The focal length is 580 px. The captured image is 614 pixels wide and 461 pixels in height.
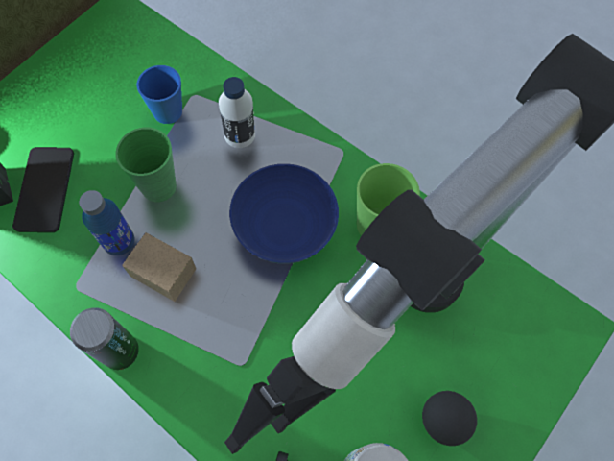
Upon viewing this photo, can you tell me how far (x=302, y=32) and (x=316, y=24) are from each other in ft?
0.17

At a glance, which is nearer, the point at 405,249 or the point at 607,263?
the point at 405,249

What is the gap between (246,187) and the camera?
2.797ft

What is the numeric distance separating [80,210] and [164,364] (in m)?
0.28

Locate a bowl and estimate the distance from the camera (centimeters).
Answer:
(284,213), 87.6 centimeters

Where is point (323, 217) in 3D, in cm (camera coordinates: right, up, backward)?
(2.5, 1.9, -85.9)

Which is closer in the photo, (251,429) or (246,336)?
(251,429)

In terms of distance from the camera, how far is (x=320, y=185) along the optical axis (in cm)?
85.7

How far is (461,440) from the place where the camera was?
0.72 meters

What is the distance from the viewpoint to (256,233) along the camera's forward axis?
858 millimetres

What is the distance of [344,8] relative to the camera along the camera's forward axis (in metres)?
1.85

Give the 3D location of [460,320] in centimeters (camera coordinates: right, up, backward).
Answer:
(21.5, -12.6, -82.7)

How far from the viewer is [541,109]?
49.2 cm

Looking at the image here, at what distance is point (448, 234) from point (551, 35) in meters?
1.62

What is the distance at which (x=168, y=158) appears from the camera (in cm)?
79.0

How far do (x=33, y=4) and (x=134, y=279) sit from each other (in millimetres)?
512

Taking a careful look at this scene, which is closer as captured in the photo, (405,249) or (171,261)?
(405,249)

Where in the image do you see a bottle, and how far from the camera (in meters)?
[106, 223], 0.754 meters

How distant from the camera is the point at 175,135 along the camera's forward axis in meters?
0.93
